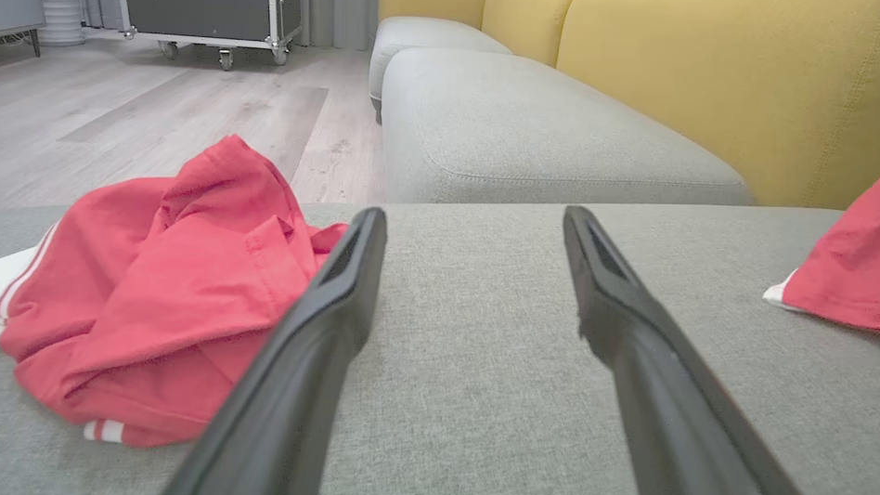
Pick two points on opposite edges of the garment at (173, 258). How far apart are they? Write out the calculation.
Real size ≈ 14.3 cm
Endpoints: (56, 411), (255, 153)
Apparent size = √((255 - 56)² + (411 - 153)²) = 326 px
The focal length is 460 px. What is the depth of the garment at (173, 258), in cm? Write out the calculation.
Depth = focal length × real size / apparent size = 460 × 14.3 / 326 = 20.2 cm
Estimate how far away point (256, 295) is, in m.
0.195
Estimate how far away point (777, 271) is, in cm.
37.5
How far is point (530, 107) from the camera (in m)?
0.847
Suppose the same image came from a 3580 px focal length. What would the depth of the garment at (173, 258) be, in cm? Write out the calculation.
Depth = focal length × real size / apparent size = 3580 × 14.3 / 326 = 157.0 cm
